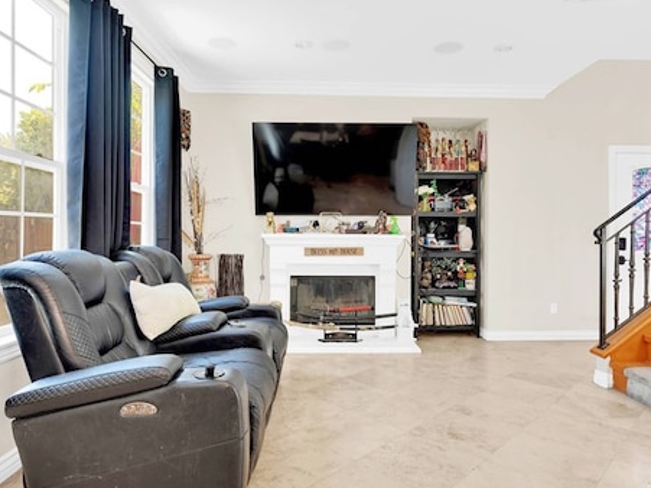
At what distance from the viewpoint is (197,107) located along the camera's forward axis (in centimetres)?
459

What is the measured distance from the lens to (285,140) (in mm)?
4514

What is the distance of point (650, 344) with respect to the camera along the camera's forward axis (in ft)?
9.95

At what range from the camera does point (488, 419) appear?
2.58 metres

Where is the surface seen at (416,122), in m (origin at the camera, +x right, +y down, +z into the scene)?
(1.02, -1.36, 4.78)

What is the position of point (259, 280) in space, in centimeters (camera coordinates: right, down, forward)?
(-71, 39, 462)

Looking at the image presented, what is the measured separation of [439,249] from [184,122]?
3.08 meters

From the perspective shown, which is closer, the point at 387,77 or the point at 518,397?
the point at 518,397

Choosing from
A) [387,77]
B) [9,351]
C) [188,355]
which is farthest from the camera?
[387,77]

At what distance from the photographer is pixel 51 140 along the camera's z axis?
2.51 metres

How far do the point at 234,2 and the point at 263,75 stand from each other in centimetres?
137

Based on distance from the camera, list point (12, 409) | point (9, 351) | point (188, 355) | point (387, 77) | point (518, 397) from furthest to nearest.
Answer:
point (387, 77) > point (518, 397) > point (188, 355) > point (9, 351) > point (12, 409)

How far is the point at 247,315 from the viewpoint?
3.07 metres

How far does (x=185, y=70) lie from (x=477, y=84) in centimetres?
301

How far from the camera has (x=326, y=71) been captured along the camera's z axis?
4.26 m

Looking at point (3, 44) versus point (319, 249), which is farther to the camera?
point (319, 249)

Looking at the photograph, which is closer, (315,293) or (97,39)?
(97,39)

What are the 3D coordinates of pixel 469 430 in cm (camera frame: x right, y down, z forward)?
(81, 105, 243)

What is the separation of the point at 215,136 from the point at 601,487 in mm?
4227

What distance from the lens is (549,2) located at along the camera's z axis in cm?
297

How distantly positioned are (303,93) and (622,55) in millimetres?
3124

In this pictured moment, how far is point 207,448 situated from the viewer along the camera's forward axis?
1488mm

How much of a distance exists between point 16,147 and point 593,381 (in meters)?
4.06
